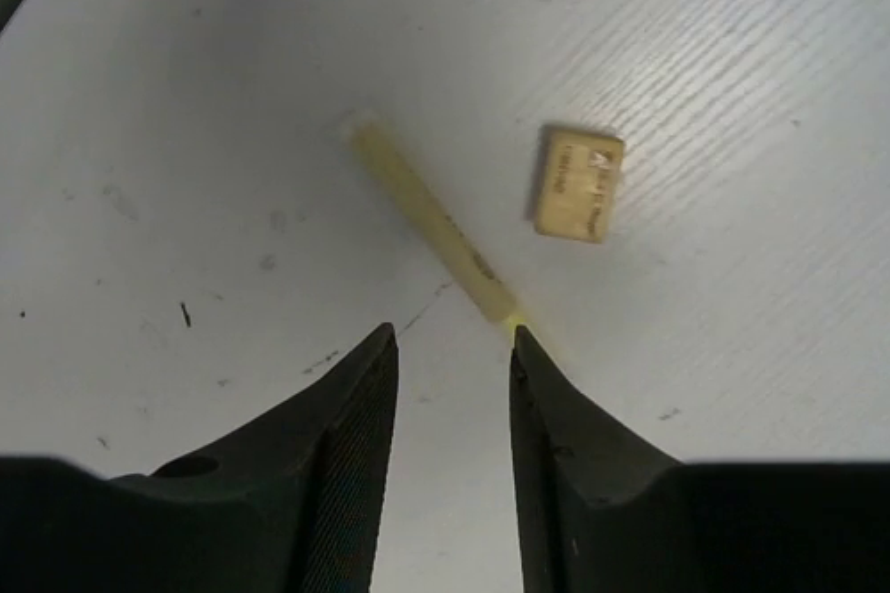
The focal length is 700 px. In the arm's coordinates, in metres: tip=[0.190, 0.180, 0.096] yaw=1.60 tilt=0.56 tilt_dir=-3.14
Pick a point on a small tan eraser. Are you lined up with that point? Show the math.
Small tan eraser: pixel (581, 170)
Going straight down, the gripper lands at: (459, 232)
Offset right in the picture: about 0.038 m
Offset up in the picture: about 0.023 m
Picture right, in the arm's axes = (cos(yaw), sin(yaw)) = (cos(1.60), sin(1.60)) = (-0.029, 1.000)
Picture up, in the arm's axes = (-sin(yaw), cos(yaw)) = (-1.000, -0.029)
Move = offset right * picture right + offset up * picture up = 0.038 * (-0.029, 1.000) + 0.023 * (-1.000, -0.029) = (-0.024, 0.037) m
Target = tip + move = (0.190, 0.180) + (-0.024, 0.037) = (0.166, 0.217) m
Distance to move = sqrt((-0.024)^2 + 0.037^2) = 0.044 m
Lined up (within 0.02 m)? 0.044 >= 0.02, so no
